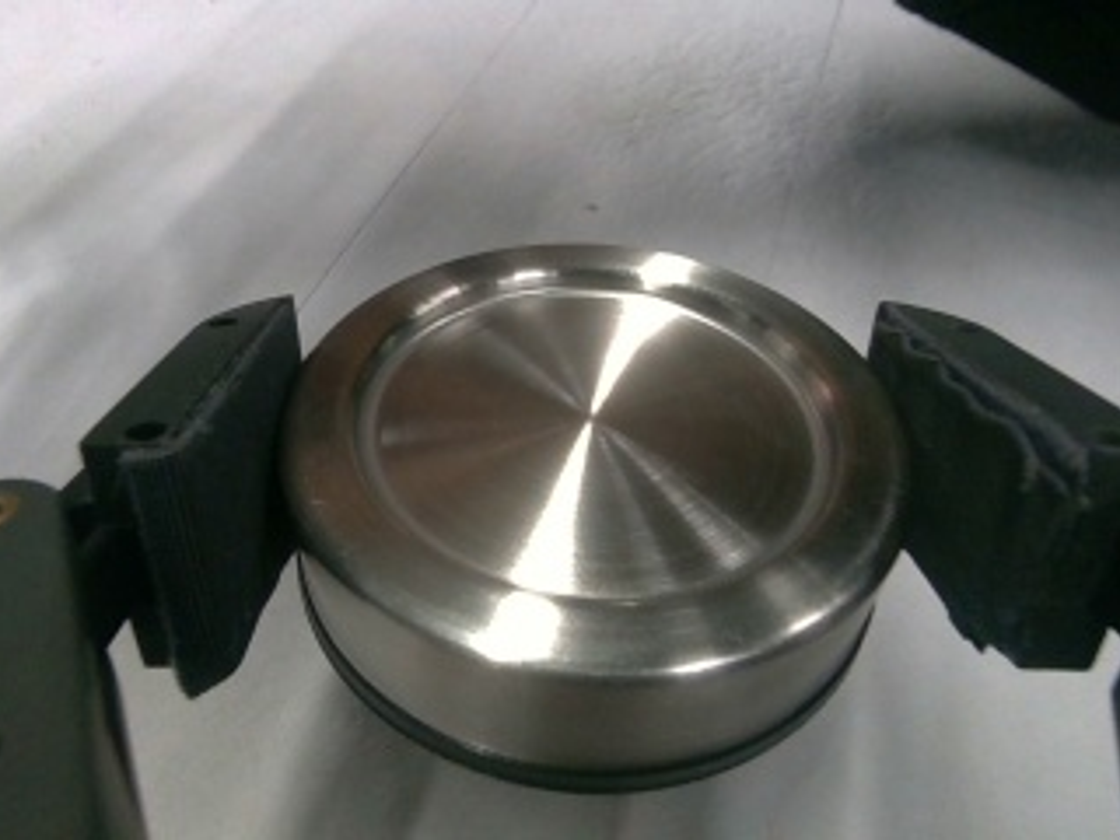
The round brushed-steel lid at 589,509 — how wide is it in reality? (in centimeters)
About 6.7 centimeters.
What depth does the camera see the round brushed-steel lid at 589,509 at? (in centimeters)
Roughly 8.6 centimeters.
